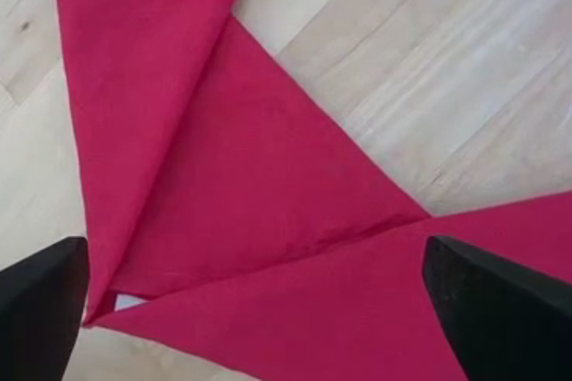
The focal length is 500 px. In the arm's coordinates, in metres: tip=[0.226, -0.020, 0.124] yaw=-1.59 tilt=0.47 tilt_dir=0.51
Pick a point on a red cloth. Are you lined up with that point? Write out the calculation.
Red cloth: at (253, 227)
Going straight down, the gripper lands at: (307, 230)
Error right in the picture ≈ -0.026 m
Error up in the picture ≈ 0.002 m
Picture right, in the arm's axes = (cos(yaw), sin(yaw)) = (cos(-1.59), sin(-1.59)) = (-0.019, -1.000)
Picture up, in the arm's axes = (-sin(yaw), cos(yaw)) = (1.000, -0.019)
Move = error right × picture right + error up × picture up = -0.026 × (-0.019, -1.000) + 0.002 × (1.000, -0.019) = (0.002, 0.026) m
New position = tip + move = (0.226, -0.020) + (0.002, 0.026) = (0.228, 0.006) m
Distance to move = √(0.002² + 0.026²) = 0.026 m
Lined up (within 0.02 m)? 0.026 ≥ 0.02, so no
